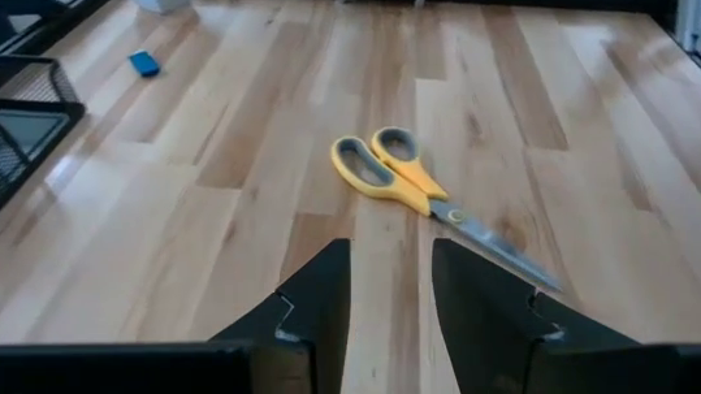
Question: From where this photo was taken, how far away is the spot at pixel <406, 172> in centimetres?
Answer: 32.3cm

Question: From where this photo was taken, how far away is the spot at pixel <291, 154> in centimetres?
Answer: 35.0cm

Question: From where this photo was taken, how far away is the spot at pixel <373, 211> in centimetres?
Answer: 30.7cm

Question: From where this photo was taken, how far away is the spot at pixel <614, 215> in centimetres?
Answer: 30.5cm

